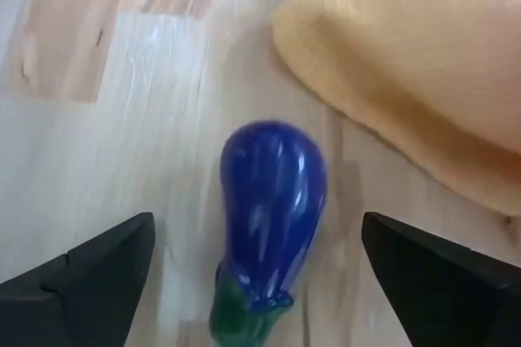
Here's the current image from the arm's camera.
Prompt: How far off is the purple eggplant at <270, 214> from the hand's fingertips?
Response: 16 mm in a straight line.

